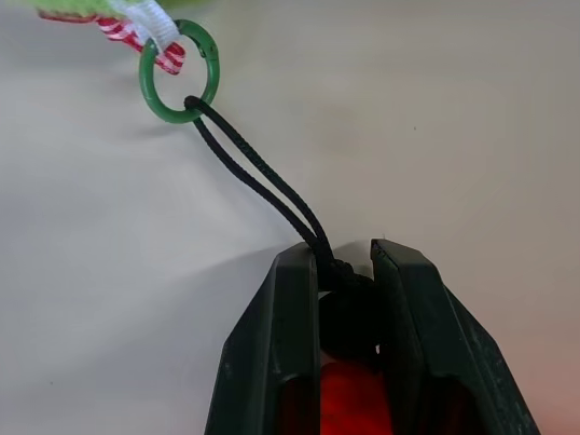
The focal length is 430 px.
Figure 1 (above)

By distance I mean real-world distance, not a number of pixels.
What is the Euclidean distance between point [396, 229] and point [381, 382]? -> It's about 39 mm.
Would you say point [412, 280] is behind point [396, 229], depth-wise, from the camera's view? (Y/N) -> N
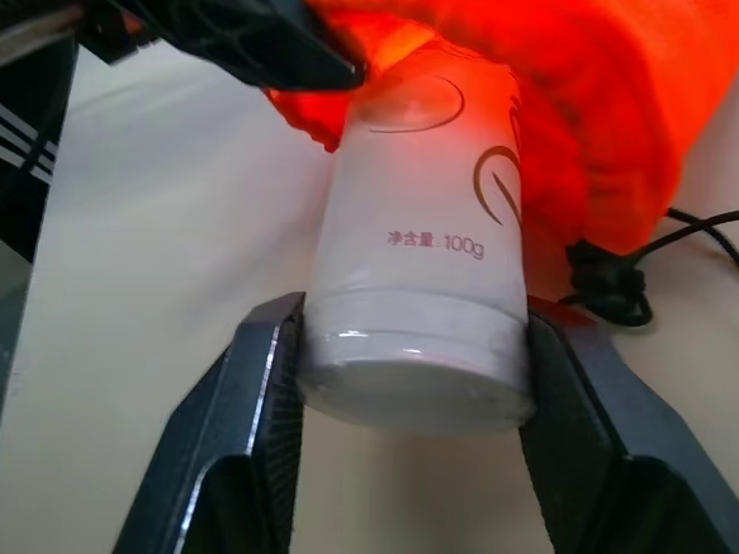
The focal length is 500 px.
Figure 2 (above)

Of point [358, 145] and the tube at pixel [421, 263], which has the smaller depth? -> Closer: the tube at pixel [421, 263]
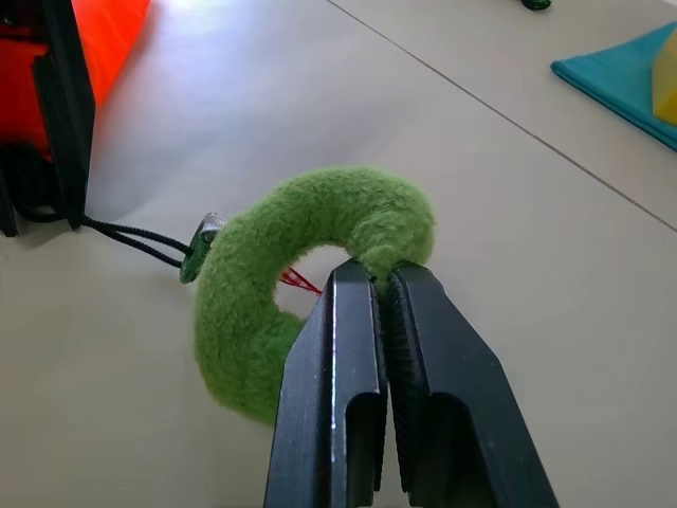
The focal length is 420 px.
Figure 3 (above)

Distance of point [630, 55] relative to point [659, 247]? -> Somewhere around 191 mm.
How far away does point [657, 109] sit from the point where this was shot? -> The depth is 264 mm.
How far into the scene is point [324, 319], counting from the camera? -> 74 mm from the camera.
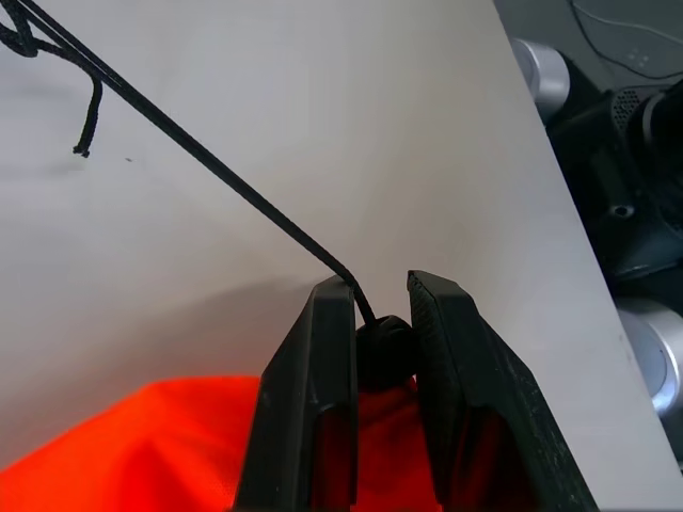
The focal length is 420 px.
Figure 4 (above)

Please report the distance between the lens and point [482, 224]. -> 153 mm or so.
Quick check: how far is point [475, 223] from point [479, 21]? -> I'd say 104 mm.
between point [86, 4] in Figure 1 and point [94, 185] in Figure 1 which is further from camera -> Point [94, 185] in Figure 1 sits farther back.
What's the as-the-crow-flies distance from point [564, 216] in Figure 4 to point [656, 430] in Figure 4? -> The distance is about 82 mm.
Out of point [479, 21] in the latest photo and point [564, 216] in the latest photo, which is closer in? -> Looks like point [564, 216] in the latest photo.
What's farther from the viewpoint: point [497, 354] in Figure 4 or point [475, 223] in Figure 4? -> Point [475, 223] in Figure 4 is further.
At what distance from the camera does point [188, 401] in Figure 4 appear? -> 90 mm, roughly.
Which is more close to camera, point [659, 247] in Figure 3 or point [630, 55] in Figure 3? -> Point [659, 247] in Figure 3 is nearer the lens.
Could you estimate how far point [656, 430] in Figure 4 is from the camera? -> 144 mm or so.
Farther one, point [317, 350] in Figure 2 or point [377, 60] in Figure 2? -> I think point [377, 60] in Figure 2.
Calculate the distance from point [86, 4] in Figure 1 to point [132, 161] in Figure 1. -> roughly 36 mm
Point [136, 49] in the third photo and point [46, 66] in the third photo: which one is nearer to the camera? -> The closer one is point [46, 66] in the third photo.
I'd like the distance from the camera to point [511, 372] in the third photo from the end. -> 76 mm.
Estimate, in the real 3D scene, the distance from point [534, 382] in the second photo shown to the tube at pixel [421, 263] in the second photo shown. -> Roughly 26 mm.
